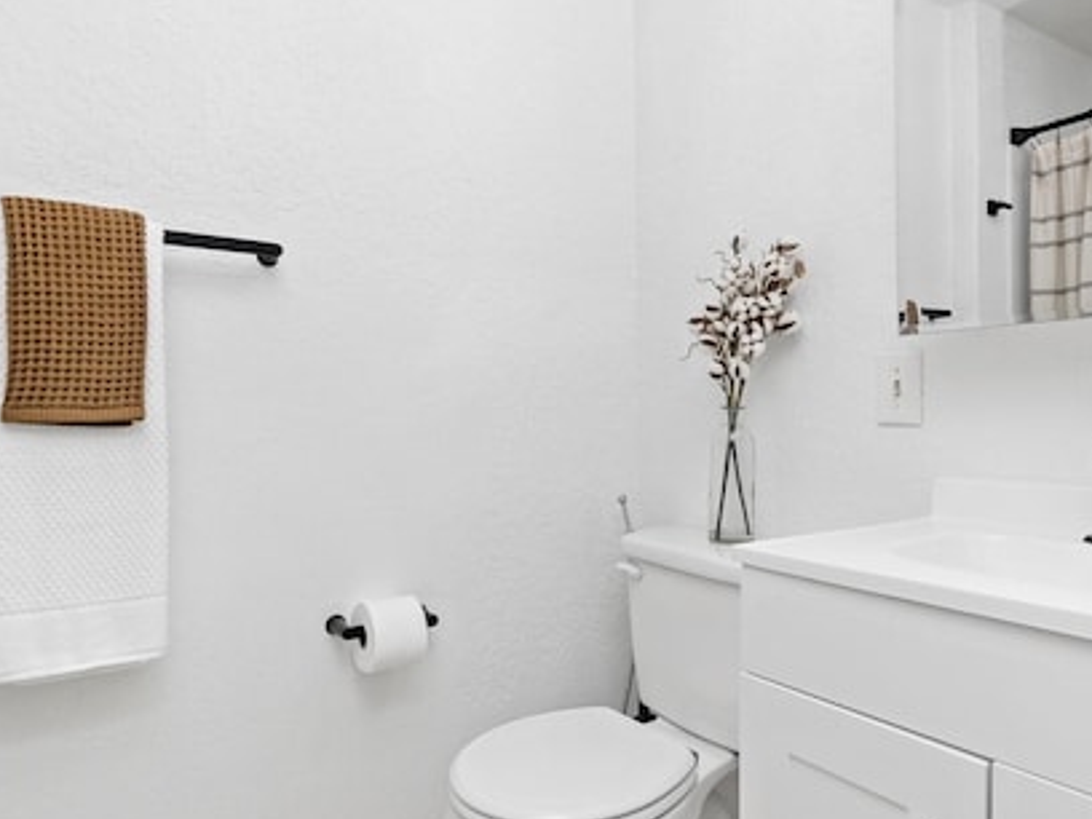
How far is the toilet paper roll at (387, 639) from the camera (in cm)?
154.0
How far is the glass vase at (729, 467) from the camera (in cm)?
163.8
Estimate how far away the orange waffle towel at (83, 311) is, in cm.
124.1
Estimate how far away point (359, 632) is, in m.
1.54
